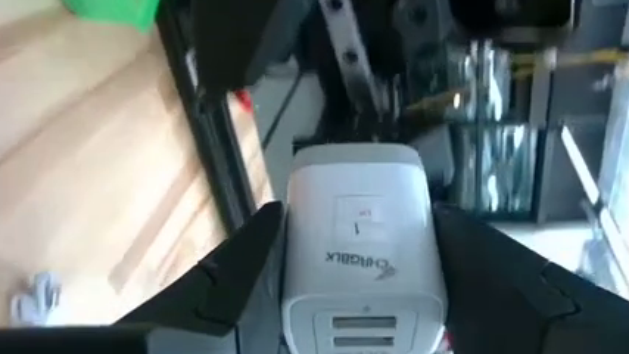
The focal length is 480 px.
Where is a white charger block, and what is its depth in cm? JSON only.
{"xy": [364, 304], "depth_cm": 8.6}
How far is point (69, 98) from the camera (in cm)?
36.6
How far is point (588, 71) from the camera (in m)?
4.087
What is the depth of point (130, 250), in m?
0.433
